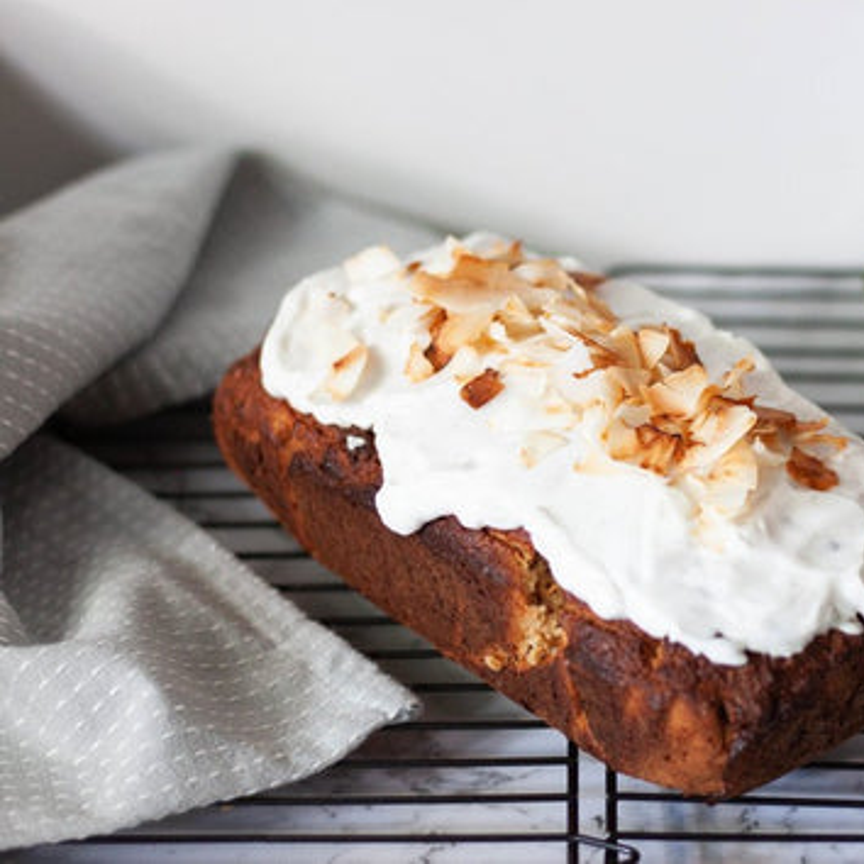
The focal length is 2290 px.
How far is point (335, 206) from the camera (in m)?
0.84
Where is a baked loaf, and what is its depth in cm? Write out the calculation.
Pixel: (565, 630)
Edge pixels: (220, 447), (850, 733)
Size in pixels = sqrt((850 - 220)^2 + (733 - 447)^2) = 692 px
Real size: about 19.3 cm
Distance from the camera = focal length * real size / size in pixels = 2290 * 19.3 / 692 = 63.9 cm
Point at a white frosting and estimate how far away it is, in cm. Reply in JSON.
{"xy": [608, 496], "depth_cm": 62.1}
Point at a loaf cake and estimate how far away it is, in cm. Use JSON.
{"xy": [601, 508], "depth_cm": 62.0}
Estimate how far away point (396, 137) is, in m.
0.85
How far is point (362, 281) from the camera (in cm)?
70.7
